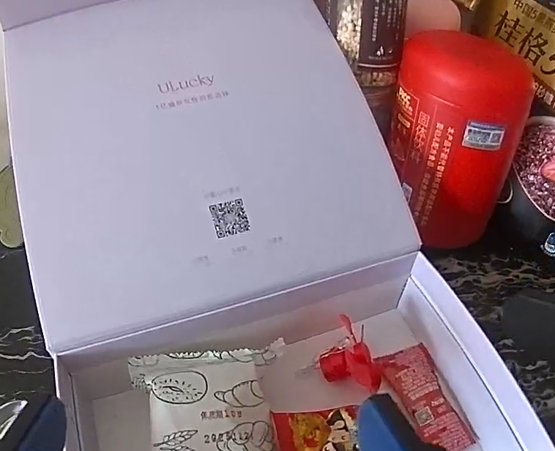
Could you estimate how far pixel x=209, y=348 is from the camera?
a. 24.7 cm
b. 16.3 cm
a

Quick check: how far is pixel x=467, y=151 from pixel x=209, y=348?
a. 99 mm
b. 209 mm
b

